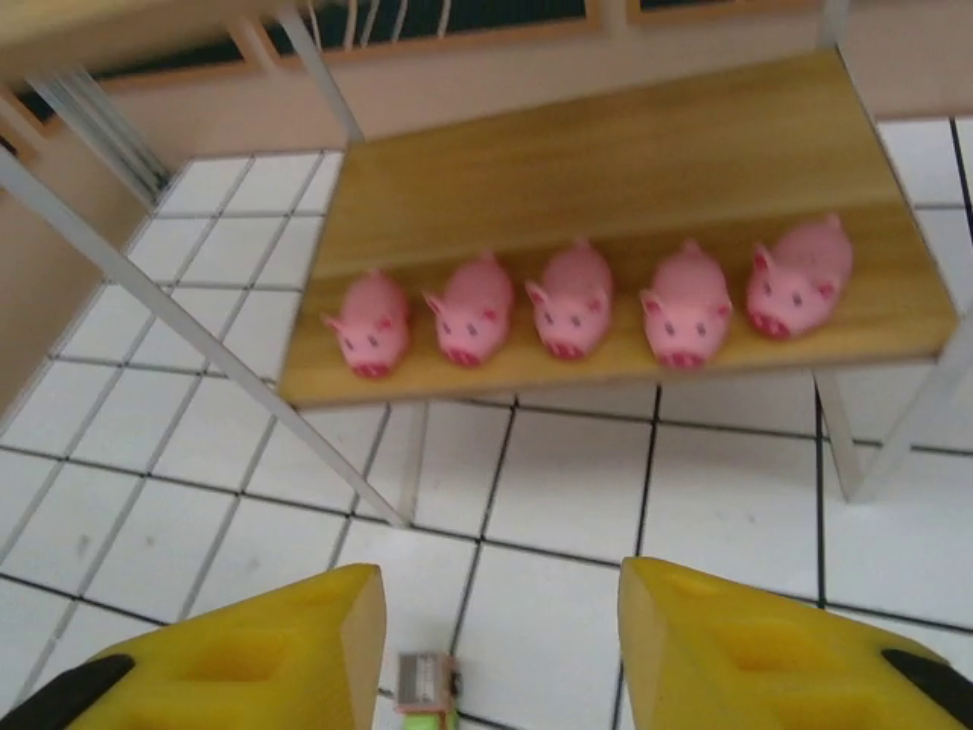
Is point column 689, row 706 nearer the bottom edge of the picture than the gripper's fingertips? Yes.
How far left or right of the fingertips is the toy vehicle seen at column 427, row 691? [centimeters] 3.4 cm left.
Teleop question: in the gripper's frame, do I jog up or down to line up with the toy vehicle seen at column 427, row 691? Down.
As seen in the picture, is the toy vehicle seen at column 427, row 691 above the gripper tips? No.
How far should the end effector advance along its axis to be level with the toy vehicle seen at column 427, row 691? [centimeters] 14.1 cm.
